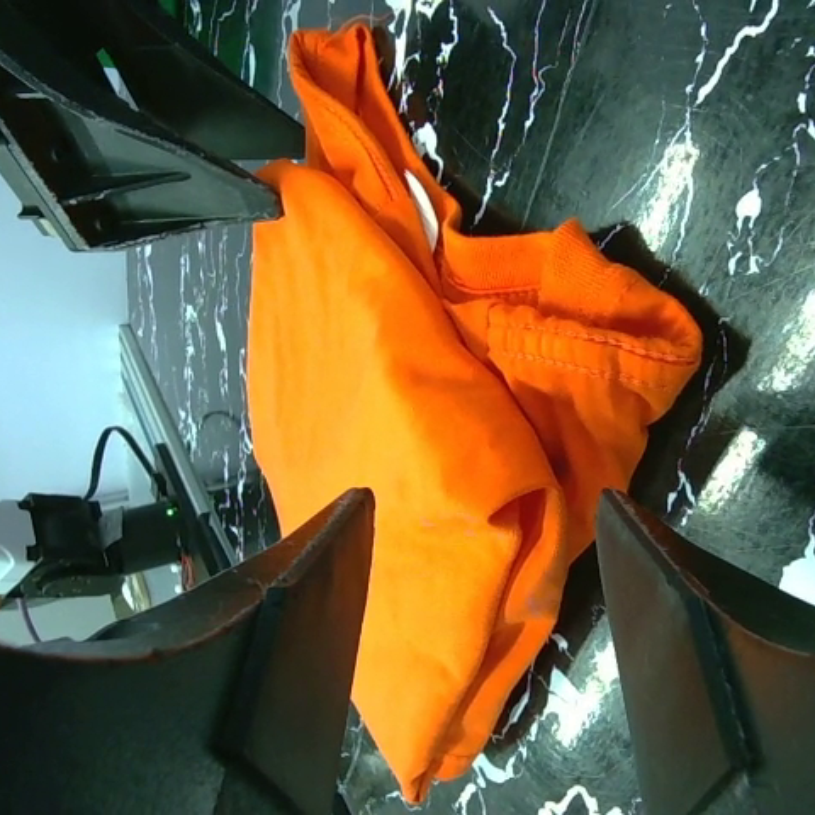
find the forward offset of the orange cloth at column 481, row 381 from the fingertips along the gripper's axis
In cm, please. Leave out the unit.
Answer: 3.8
